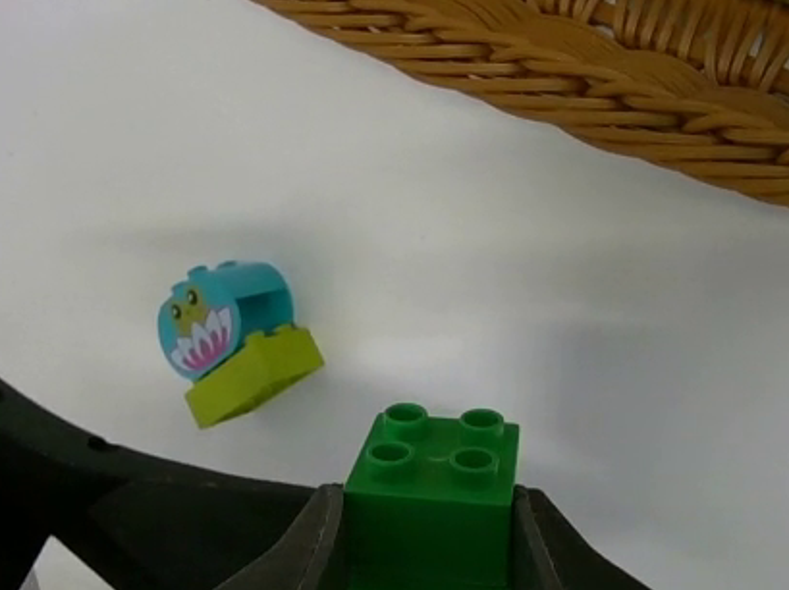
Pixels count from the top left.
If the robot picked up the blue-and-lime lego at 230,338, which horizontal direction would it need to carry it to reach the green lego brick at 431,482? right
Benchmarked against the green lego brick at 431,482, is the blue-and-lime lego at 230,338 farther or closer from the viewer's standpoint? farther
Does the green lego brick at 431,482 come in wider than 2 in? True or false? false
